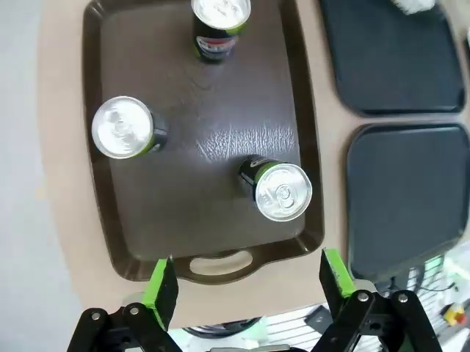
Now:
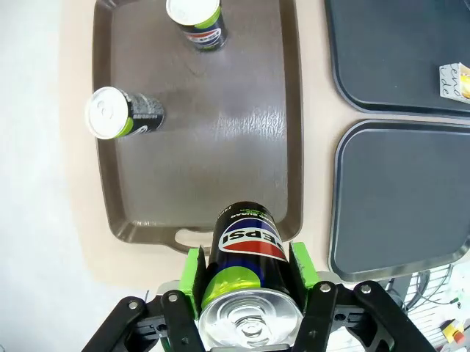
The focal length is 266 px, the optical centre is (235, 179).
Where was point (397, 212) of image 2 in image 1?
[402, 208]
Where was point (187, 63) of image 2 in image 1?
[191, 76]
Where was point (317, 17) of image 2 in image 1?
[316, 27]
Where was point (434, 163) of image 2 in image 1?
[428, 158]
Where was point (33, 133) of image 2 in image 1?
[10, 165]
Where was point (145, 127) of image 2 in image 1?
[158, 144]
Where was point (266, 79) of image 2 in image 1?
[275, 90]
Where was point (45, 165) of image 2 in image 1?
[28, 201]
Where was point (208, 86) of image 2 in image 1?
[215, 100]
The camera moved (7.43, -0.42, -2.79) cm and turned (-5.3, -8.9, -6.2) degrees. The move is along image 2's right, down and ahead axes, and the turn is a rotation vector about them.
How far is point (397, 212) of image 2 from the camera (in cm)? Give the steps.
Match in image 1: (402, 208)
Lens distortion: too large to triangulate
Depth ≈ 37.6 cm
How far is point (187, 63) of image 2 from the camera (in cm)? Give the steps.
Match in image 1: (191, 76)
Lens distortion: too large to triangulate
Depth ≈ 33.5 cm
